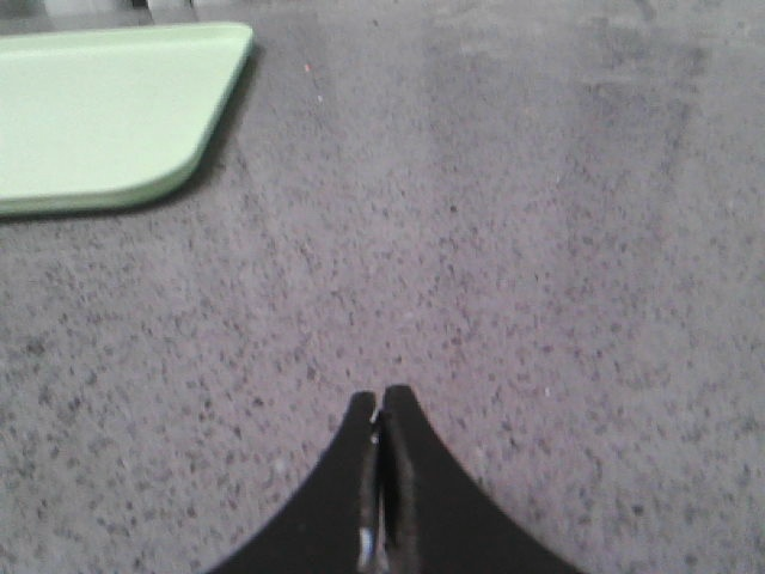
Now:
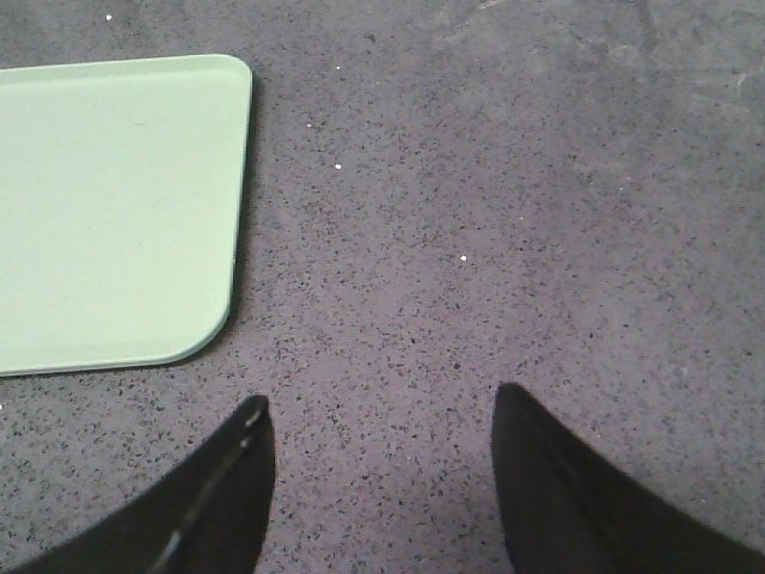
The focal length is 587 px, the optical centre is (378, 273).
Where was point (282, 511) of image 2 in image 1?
[226, 321]
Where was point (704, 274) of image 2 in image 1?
[737, 139]
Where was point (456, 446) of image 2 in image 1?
[449, 267]
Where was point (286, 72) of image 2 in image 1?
[289, 42]
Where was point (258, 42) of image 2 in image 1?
[265, 29]
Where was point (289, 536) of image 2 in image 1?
[231, 342]
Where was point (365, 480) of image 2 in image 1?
[334, 295]
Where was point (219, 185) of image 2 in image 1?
[206, 100]
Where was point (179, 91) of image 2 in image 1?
[182, 53]
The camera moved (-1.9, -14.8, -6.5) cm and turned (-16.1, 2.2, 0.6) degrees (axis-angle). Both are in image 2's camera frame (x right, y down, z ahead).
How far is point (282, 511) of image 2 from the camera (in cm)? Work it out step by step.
Same point in image 1: (226, 321)
Lens distortion: small
Without the rotation = (226, 321) rotated by (16.1, -2.2, -0.6) degrees = (198, 156)
Parallax in y = 156 - 511 = -355 px
Pixels from centre = 156 - 273 = -117 px
Depth = (focal length · move down - pixels from centre · move ahead) / parallax = (587 · (-14.8) - (-117) · (-6.5)) / (-355) = (-8687.6 - 760.5) / (-355) = -9448.1 / (-355) = 26.6 cm
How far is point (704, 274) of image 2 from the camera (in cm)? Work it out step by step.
Same point in image 1: (737, 139)
Lens distortion: small
Without the rotation = (737, 139) rotated by (16.1, -2.2, -0.6) degrees = (742, -50)
Parallax in y = -50 - 274 = -324 px
Pixels from centre = -50 - 273 = -323 px
Depth = (focal length · move down - pixels from centre · move ahead) / parallax = (587 · (-14.8) - (-323) · (-6.5)) / (-324) = (-8687.6 - 2099.5) / (-324) = -10787.1 / (-324) = 33.3 cm
